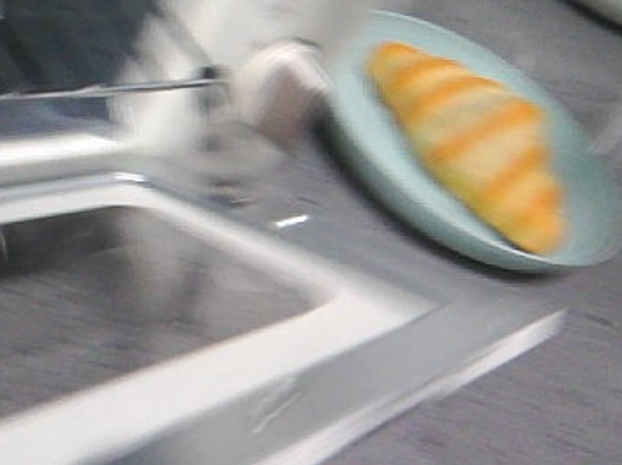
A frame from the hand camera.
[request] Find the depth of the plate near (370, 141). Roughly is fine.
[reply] 45 centimetres
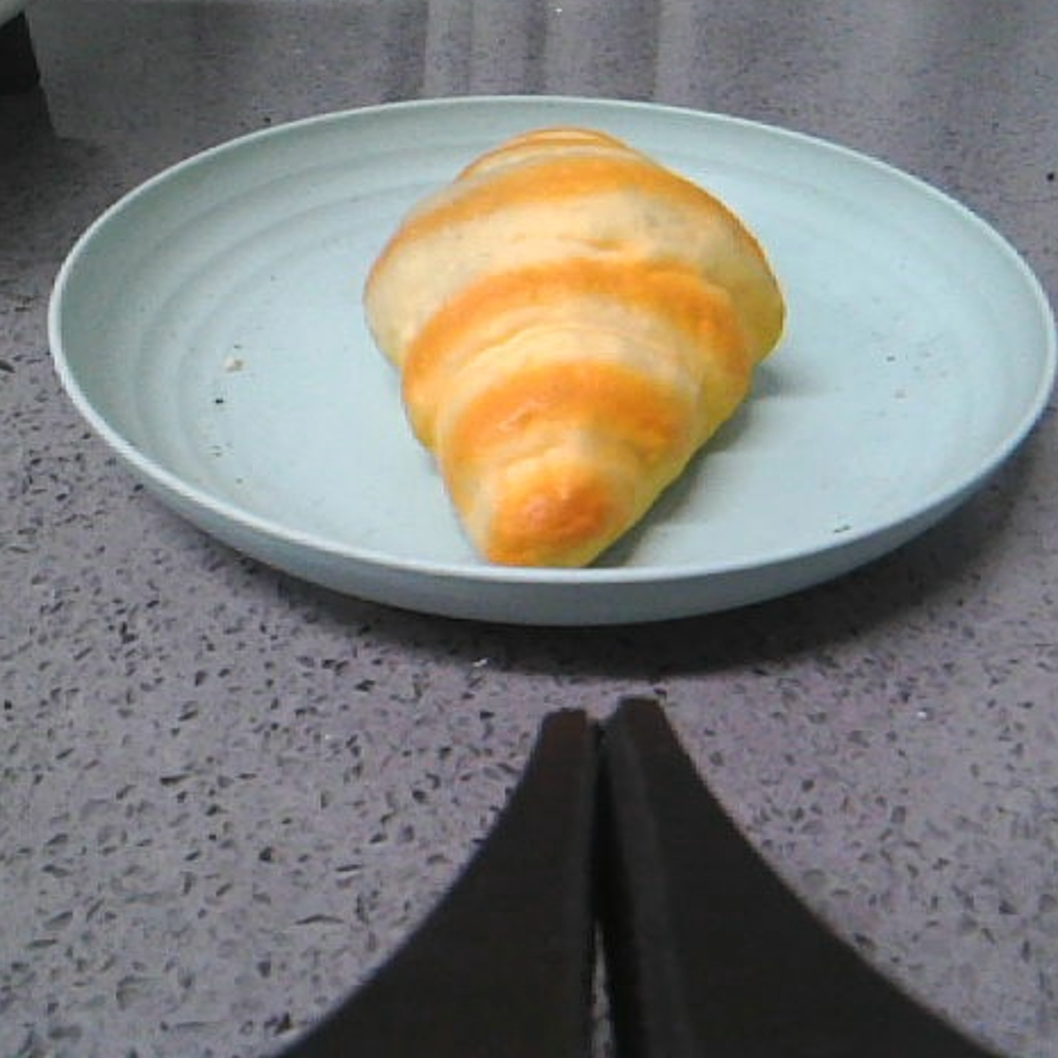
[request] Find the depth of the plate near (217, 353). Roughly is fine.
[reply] 25 centimetres
